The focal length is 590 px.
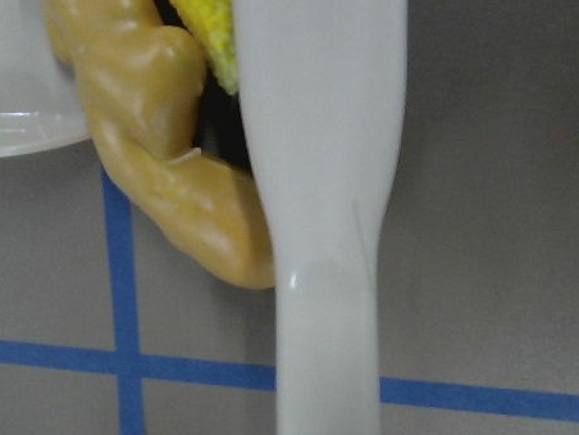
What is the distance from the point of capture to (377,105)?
116mm

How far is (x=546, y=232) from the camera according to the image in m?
0.188

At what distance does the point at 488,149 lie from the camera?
7.28 inches

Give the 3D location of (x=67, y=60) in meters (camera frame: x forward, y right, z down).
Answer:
(0.185, -0.070, -0.049)

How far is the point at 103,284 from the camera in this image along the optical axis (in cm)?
21.8

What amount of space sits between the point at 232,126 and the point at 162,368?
0.096 meters

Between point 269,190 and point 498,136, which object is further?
point 498,136

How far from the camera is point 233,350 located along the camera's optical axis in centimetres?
21.6

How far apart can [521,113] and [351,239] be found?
0.094 meters

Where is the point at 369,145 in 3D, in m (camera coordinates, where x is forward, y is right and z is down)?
(0.117, 0.016, -0.014)

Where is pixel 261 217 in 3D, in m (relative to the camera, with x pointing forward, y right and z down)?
(0.160, -0.007, 0.000)

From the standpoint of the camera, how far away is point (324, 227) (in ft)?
0.381

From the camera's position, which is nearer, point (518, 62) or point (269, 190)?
point (269, 190)

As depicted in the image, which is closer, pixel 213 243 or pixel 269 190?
pixel 269 190

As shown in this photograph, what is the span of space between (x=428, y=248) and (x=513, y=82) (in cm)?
5.7

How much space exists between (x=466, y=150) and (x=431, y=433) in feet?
0.331

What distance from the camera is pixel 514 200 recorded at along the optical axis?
188 millimetres

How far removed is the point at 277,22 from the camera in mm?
114

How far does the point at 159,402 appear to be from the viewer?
0.743 ft

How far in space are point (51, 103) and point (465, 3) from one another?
5.42 inches

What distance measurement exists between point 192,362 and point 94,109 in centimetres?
10.3

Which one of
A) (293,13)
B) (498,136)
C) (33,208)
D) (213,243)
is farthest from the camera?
(33,208)

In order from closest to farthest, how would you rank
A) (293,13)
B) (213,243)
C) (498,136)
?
(293,13) < (213,243) < (498,136)
